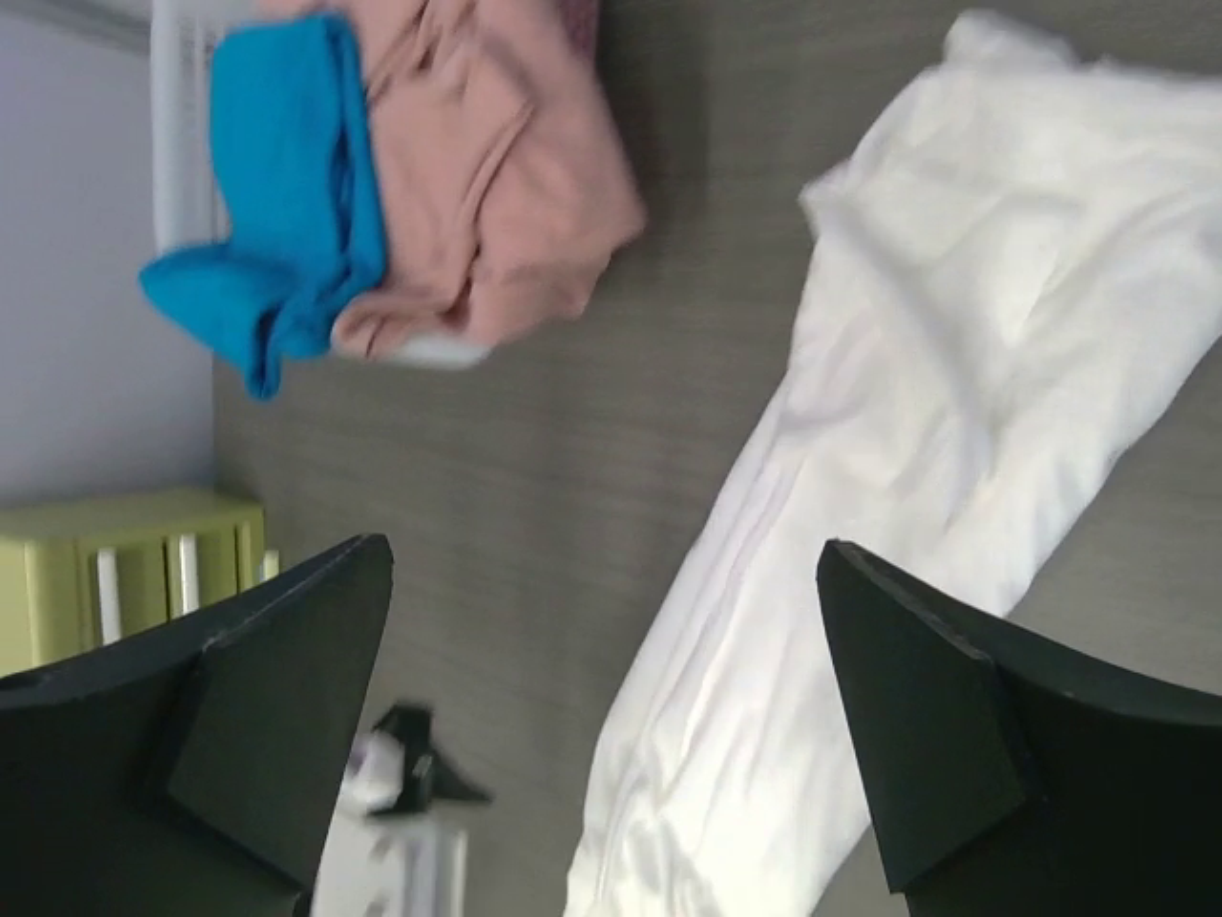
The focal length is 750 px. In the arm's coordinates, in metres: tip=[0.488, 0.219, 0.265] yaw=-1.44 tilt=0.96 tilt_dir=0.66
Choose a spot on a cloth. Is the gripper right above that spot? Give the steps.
Cloth: pixel (260, 295)
Spot straight below the gripper: (894, 464)
Offset right in the image ~ -0.330 m
Offset up in the image ~ 0.083 m
Image right, in the arm's axes = (cos(yaw), sin(yaw)) = (cos(-1.44), sin(-1.44)) = (0.130, -0.991)
Image up, in the arm's axes = (-sin(yaw), cos(yaw)) = (0.991, 0.130)
Move = offset right * image right + offset up * image up = -0.330 * (0.130, -0.991) + 0.083 * (0.991, 0.130) = (0.039, 0.338) m
Goal = tip + move = (0.488, 0.219) + (0.039, 0.338) = (0.527, 0.557) m
Length of the move = sqrt(0.039**2 + 0.338**2) = 0.340 m
Lined up (within 0.02 m)? 0.340 >= 0.02, so no
